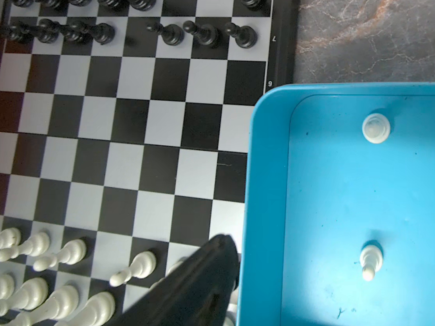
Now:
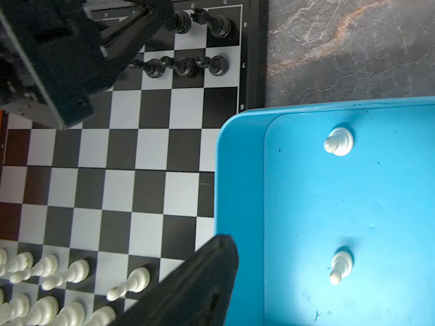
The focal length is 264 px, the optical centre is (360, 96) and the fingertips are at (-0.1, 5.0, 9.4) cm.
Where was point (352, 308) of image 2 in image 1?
[379, 306]
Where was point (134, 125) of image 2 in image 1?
[146, 95]
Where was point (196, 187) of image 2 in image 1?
[214, 167]
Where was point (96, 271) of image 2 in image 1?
[94, 253]
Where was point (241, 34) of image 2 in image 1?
[273, 5]
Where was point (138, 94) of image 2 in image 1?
[151, 62]
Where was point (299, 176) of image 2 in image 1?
[328, 163]
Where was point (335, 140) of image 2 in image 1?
[371, 127]
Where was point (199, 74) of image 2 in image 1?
[222, 45]
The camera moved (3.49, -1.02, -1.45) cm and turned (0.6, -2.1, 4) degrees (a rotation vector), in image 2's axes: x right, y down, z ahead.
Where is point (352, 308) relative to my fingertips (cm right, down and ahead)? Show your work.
Same point in image 1: (379, 306)
Lens distortion: small
Corrected for the turn = (379, 306) rotated by (-0.6, 2.1, -4) degrees = (404, 309)
Shift in x = 404 - 352 = 52 px
Pixels from centre = 404 - 360 = 44 px
Depth = (focal length * move right - pixels from centre * move ahead) / shift = (264 * 3.49 - 44 * (-1.45)) / 52 = (921.36 - (-63.8)) / 52 = 985.16 / 52 = 18.9 cm
Right of the camera: about -0.6 cm
Down from the camera: about 14.3 cm
From the fingertips = (right, down, depth) - fingertips = (-0.6, 14.3, 18.9) - (-0.1, 5.0, 9.4) = (-0.5, 9.3, 9.5) cm
Between the fingers? no
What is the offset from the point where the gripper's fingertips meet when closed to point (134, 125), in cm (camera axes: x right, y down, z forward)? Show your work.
Same point in image 1: (146, 95)
Lens distortion: small
Corrected for the turn = (146, 95) rotated by (-0.6, 2.1, -4) degrees = (162, 112)
Shift in x = 162 - 134 = 28 px
Pixels from centre = 162 - 360 = -198 px
Depth = (focal length * move right - pixels from centre * move ahead) / shift = (264 * 3.49 - (-198) * (-1.45)) / 28 = (921.36 - 287.1) / 28 = 634.26 / 28 = 22.7 cm
Right of the camera: about -19.5 cm
Down from the camera: about 2.3 cm
From the fingertips = (right, down, depth) - fingertips = (-19.5, 2.3, 22.7) - (-0.1, 5.0, 9.4) = (-19.4, -2.7, 13.3) cm
Between the fingers? no
